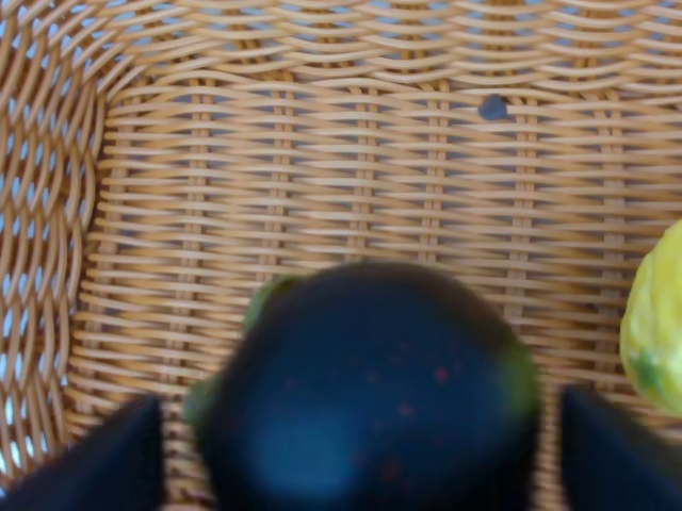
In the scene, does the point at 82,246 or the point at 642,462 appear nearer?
the point at 642,462

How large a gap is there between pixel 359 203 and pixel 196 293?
0.07 metres

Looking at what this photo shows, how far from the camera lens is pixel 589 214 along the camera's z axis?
0.732 feet

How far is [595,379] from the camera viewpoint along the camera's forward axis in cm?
21.6

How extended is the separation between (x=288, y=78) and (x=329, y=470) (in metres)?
0.17

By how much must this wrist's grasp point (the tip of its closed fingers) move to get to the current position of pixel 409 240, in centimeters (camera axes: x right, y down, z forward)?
(2.0, -3.8, 10.7)

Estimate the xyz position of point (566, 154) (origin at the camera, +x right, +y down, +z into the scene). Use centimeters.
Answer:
(7.9, -3.7, 22.6)

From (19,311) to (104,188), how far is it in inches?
2.20

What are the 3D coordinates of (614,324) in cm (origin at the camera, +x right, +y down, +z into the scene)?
(9.2, 2.1, 21.9)

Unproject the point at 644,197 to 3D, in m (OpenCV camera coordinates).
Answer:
(0.104, -0.022, 0.223)

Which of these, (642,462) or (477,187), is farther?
(477,187)

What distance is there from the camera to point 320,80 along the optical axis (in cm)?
23.9

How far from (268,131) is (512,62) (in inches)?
3.54

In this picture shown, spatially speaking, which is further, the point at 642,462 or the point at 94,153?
the point at 94,153

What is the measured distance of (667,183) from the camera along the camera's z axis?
0.728ft

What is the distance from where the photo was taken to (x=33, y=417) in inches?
8.99

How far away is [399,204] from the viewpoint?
0.23 metres

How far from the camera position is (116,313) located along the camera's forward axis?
23.7 cm

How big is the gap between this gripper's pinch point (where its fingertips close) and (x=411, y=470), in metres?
0.01

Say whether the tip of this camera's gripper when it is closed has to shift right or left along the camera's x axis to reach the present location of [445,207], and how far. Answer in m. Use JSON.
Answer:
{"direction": "right", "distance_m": 0.032}

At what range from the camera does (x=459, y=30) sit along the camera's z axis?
222mm

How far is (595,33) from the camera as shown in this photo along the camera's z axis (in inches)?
8.47

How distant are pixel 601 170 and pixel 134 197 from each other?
0.554 ft
